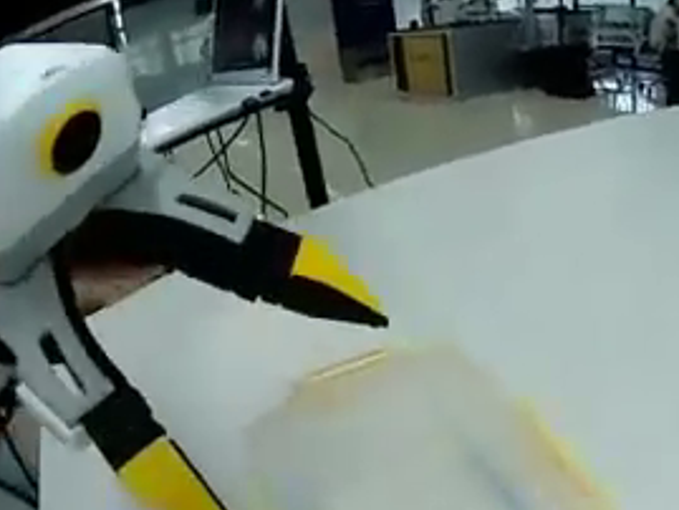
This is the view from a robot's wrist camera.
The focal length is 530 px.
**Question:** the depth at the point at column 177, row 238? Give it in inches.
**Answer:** about 8 inches

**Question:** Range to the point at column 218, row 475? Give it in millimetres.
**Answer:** about 292 millimetres

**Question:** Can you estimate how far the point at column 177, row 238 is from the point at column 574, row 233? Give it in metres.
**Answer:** about 0.37 metres

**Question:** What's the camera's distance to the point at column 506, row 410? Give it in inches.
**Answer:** about 11 inches

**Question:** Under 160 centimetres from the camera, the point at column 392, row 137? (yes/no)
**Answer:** no

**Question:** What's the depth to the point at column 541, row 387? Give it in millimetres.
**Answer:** about 289 millimetres

